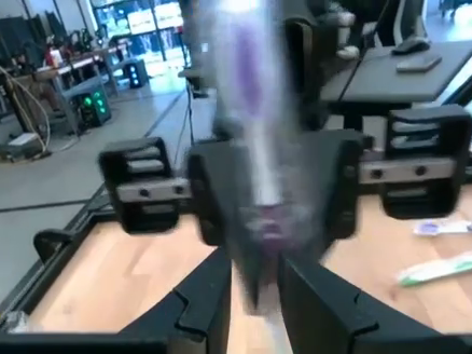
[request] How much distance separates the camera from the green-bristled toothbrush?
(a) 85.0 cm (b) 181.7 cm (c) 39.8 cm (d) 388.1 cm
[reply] (c)
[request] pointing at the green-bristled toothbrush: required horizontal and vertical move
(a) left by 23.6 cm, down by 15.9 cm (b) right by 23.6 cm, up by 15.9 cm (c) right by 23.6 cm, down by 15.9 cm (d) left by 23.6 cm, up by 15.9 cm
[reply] (c)
